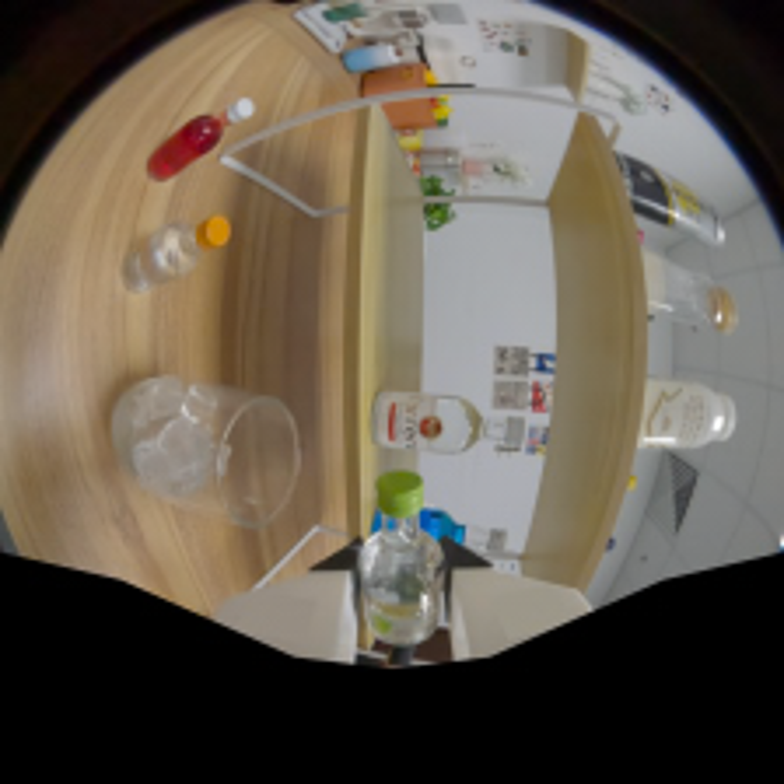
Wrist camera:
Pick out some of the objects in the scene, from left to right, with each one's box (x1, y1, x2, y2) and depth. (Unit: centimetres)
clear bottle with orange cap: [122, 217, 231, 294]; 12.4 cm
white bottle: [371, 392, 483, 455]; 18.1 cm
green plant: [420, 175, 455, 231]; 119.9 cm
wooden shelf: [522, 116, 648, 592]; 17.2 cm

